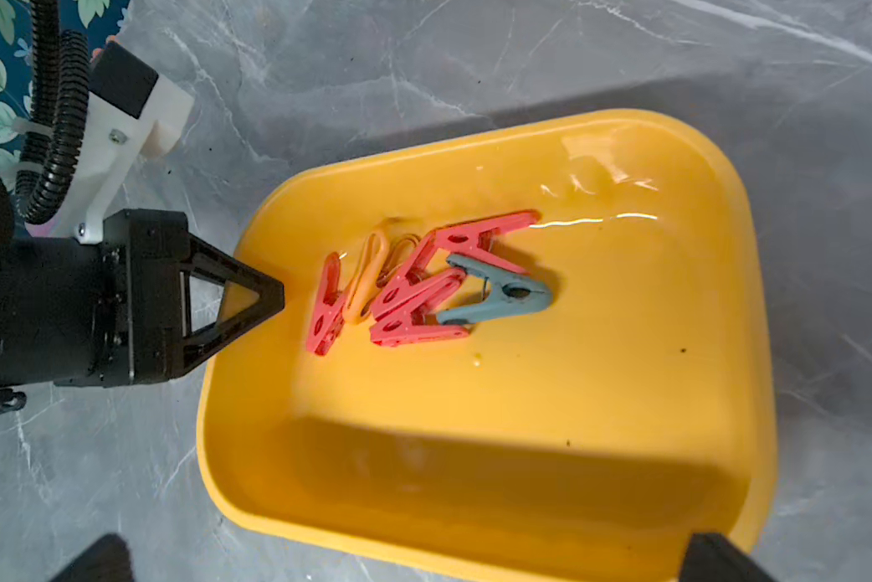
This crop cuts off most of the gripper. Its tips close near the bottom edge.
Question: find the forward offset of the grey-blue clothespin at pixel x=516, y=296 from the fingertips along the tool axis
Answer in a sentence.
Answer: Along the gripper's pointing direction, the grey-blue clothespin at pixel x=516, y=296 lies ahead of the fingertips by 17.5 centimetres.

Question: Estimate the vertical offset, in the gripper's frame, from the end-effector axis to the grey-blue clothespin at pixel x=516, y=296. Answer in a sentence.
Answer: In the end effector's frame, the vertical correction needed to align with the grey-blue clothespin at pixel x=516, y=296 is 5.6 centimetres down.

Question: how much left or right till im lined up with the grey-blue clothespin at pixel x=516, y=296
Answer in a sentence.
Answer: The side offset from the fingertips to the grey-blue clothespin at pixel x=516, y=296 works out to 6.1 centimetres to the right.

